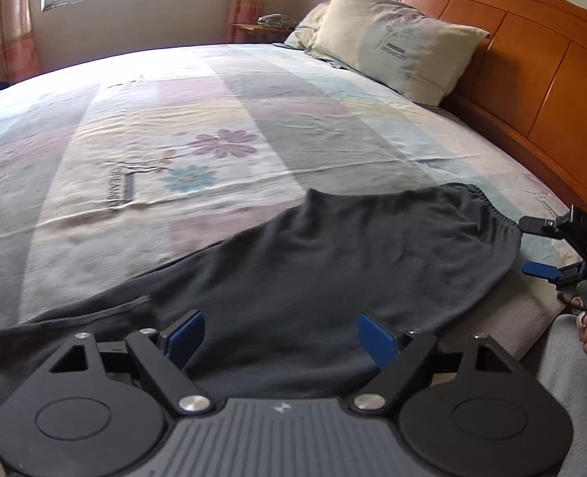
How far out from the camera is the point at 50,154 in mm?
374

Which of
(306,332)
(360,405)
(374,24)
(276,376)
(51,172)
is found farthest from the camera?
(374,24)

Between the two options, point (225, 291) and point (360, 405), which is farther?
point (225, 291)

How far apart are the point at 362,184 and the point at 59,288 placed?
0.395 metres

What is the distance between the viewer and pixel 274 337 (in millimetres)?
222

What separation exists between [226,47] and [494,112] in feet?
4.021

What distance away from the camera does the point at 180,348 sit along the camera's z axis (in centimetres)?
10.9

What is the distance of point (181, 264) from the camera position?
0.254 metres

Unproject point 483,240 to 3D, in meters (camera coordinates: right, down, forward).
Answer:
(0.274, 0.001, 0.367)

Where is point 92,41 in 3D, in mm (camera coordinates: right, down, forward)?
(-1538, -1553, 1535)

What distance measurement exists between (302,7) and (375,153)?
2257 mm

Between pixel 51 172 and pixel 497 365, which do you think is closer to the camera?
pixel 497 365

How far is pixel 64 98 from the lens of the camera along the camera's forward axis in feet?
1.903

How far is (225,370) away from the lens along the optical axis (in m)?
0.195

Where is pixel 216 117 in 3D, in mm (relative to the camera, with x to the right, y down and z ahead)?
(-144, -230, 518)

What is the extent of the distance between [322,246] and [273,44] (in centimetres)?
159.2

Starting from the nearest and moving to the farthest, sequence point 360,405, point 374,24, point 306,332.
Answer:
1. point 360,405
2. point 306,332
3. point 374,24

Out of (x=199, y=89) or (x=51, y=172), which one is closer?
(x=51, y=172)

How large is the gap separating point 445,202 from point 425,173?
9.0cm

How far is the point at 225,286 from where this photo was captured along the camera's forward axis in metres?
0.246

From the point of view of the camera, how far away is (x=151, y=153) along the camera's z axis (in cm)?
40.7

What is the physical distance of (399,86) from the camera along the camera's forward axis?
85.1cm

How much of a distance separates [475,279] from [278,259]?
0.235 m
